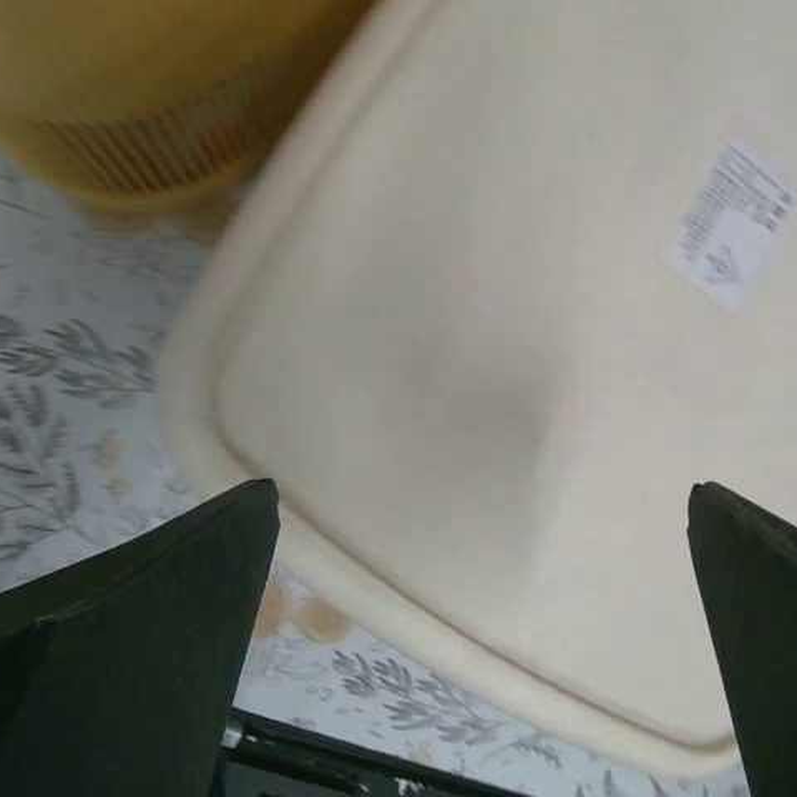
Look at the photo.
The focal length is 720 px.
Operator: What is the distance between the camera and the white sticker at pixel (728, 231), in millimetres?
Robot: Somewhere near 224 mm.
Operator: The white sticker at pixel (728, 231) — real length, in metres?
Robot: Best guess, 0.046 m.
